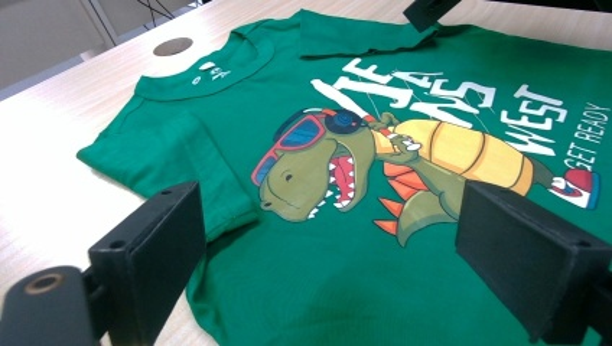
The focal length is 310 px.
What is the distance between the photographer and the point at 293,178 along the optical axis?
20.8 centimetres

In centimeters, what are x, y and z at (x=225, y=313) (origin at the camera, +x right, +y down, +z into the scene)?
(-3.9, 6.9, 15.3)

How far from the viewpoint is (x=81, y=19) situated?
1.286m

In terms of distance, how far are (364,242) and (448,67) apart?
194mm

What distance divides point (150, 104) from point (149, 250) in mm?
266

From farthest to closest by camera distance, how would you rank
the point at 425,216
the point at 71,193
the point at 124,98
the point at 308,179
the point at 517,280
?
the point at 124,98 → the point at 71,193 → the point at 308,179 → the point at 425,216 → the point at 517,280

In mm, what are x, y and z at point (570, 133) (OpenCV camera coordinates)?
(176, -27, 207)

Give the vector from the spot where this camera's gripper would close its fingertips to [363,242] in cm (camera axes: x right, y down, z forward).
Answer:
(2.2, 3.0, 5.7)

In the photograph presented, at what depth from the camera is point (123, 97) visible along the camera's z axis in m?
0.315

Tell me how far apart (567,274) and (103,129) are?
0.326m

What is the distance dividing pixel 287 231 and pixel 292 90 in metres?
0.146

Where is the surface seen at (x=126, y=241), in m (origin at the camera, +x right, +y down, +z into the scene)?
(-0.036, 0.014, 0.062)

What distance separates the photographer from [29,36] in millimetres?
1185

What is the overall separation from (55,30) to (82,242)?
147.7cm

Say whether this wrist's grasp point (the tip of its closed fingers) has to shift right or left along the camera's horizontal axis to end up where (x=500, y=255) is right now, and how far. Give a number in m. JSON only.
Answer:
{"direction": "right", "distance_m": 0.039}

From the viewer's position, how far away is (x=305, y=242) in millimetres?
174

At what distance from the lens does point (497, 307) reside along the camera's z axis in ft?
0.462

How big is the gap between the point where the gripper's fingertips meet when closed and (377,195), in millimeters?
85

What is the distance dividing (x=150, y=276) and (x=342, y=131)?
0.608 feet

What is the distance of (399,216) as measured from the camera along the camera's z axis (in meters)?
0.180

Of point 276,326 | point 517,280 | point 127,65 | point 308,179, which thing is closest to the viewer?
point 517,280

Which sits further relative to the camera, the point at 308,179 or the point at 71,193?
the point at 71,193

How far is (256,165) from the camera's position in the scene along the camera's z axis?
0.220 meters

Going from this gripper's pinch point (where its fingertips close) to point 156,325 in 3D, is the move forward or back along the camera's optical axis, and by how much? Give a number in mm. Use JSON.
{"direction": "back", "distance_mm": 44}

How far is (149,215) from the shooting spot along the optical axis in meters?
0.073

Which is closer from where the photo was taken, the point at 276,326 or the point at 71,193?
the point at 276,326

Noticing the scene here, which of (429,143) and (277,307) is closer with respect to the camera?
(277,307)
